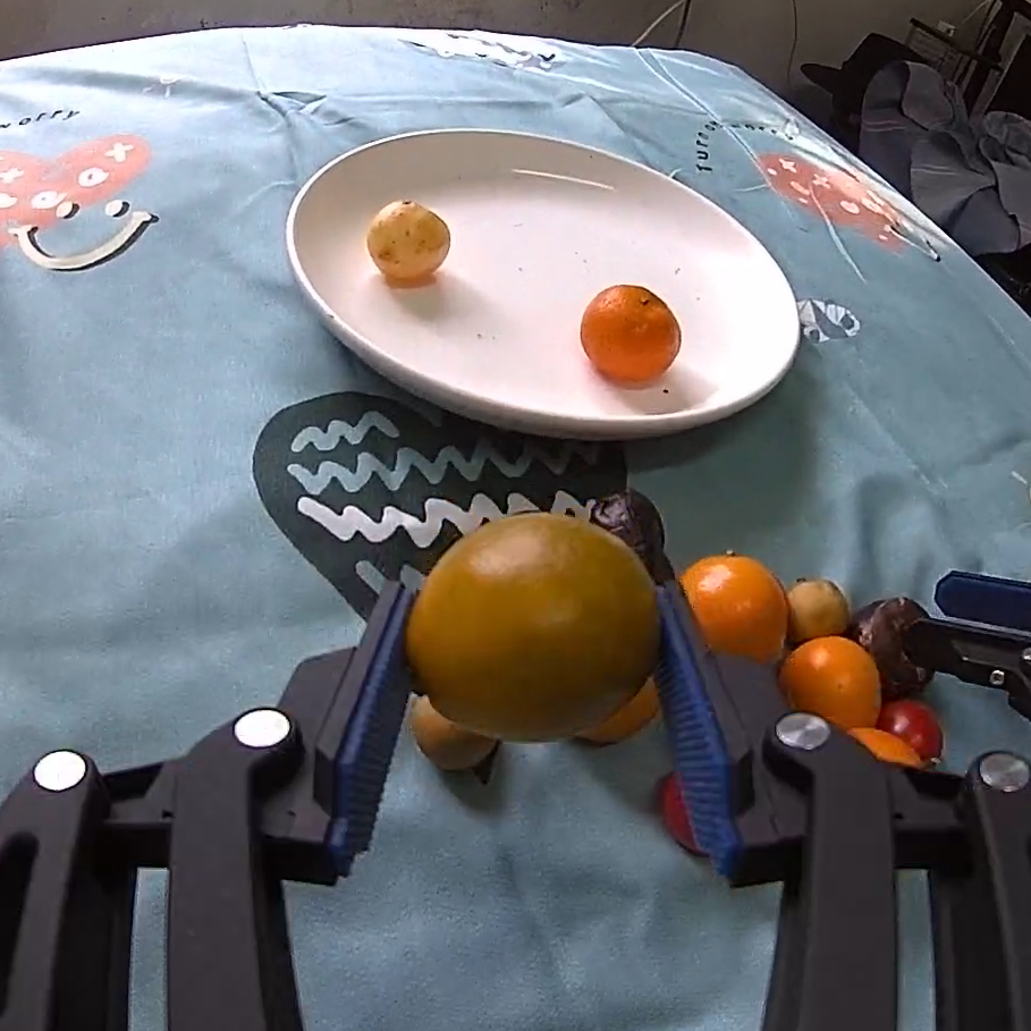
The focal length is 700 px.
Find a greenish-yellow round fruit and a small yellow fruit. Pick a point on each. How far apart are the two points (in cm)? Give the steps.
Greenish-yellow round fruit: pixel (532, 626), depth ~ 9.6 cm
Small yellow fruit: pixel (406, 243), depth ~ 30.4 cm
Offset in the image plane ~ 12.2 cm
Depth offset = 30.4 - 9.6 = 20.8 cm
Straight-line distance = sqrt(offset in the image plane**2 + depth offset**2) = sqrt(12.2**2 + 20.8**2) = 24.1 cm
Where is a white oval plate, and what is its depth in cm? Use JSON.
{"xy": [643, 211], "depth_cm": 41.0}
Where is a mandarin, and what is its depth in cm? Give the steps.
Location: (631, 331)
Edge pixels: (592, 299), (666, 372)
Size in pixels = sqrt((666 - 592)**2 + (372 - 299)**2) = 104 px
Real size ~ 4.4 cm
Depth = focal length * real size / size in pixels = 700 * 4.4 / 104 = 29.6 cm
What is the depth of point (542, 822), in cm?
17.9
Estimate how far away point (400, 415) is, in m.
0.270
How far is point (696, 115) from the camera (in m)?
0.544
